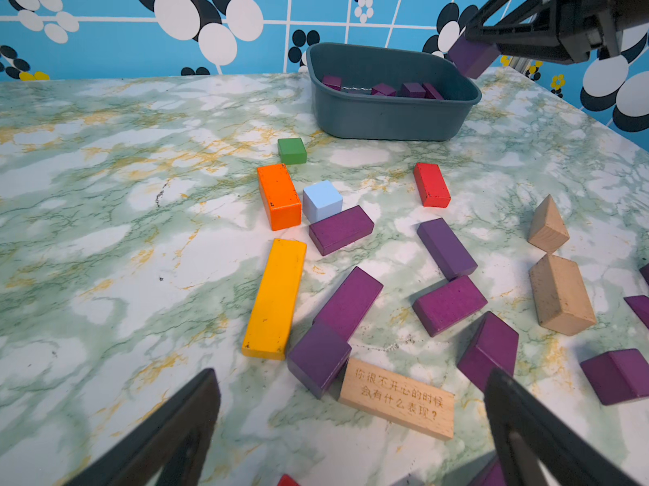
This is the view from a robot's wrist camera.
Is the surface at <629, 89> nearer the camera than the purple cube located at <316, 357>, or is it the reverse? The closer one is the purple cube located at <316, 357>.
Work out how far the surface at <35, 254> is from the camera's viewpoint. 23.8 cm, roughly.
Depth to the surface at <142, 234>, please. Approximately 25.8 cm.
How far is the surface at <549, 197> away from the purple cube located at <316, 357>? That's roughly 31.4 cm.
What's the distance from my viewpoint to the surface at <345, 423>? Looks like 18.5 cm.
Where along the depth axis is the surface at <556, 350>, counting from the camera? Its depth is about 22.1 cm.
